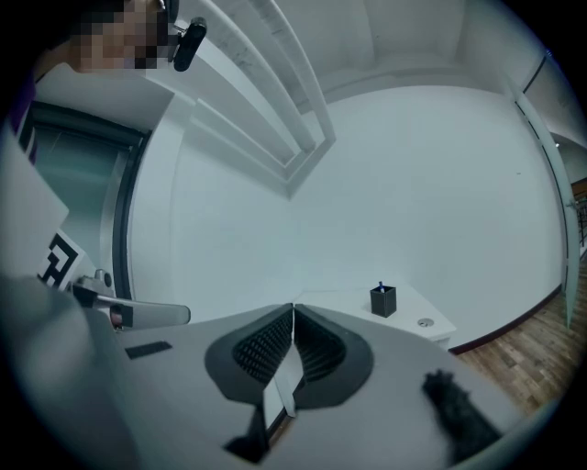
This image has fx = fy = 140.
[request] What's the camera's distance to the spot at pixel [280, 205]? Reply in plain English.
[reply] The depth of the spot at pixel [280, 205] is 43 inches.
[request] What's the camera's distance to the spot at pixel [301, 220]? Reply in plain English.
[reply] The depth of the spot at pixel [301, 220] is 47 inches.
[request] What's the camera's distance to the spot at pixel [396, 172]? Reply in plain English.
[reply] The depth of the spot at pixel [396, 172] is 34 inches.
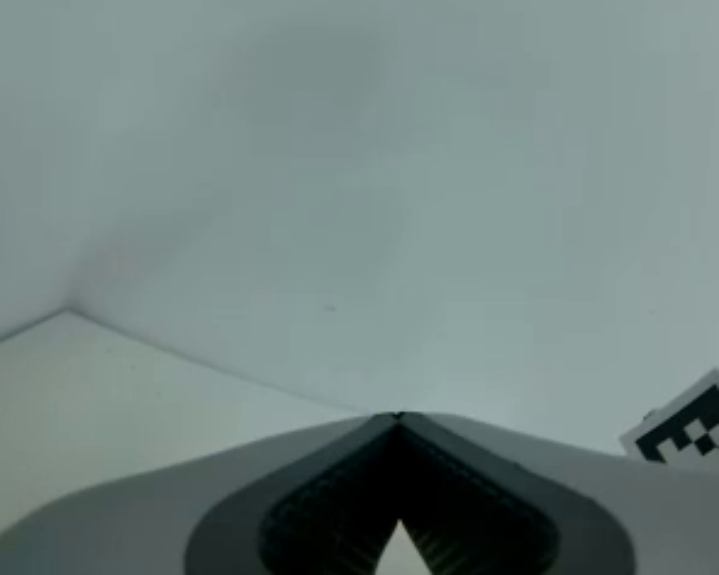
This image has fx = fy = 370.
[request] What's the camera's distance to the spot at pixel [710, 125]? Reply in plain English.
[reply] The depth of the spot at pixel [710, 125] is 21 inches.
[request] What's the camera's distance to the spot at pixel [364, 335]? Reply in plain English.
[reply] The depth of the spot at pixel [364, 335] is 23 inches.
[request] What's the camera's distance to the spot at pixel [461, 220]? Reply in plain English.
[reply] The depth of the spot at pixel [461, 220] is 22 inches.
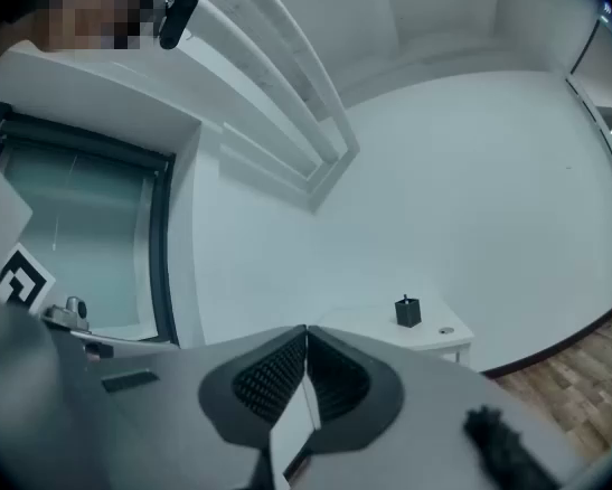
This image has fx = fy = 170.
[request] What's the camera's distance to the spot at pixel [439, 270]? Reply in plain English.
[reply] The depth of the spot at pixel [439, 270] is 39 inches.
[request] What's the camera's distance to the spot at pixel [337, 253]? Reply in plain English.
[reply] The depth of the spot at pixel [337, 253] is 54 inches.
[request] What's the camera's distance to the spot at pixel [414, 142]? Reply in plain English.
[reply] The depth of the spot at pixel [414, 142] is 43 inches.
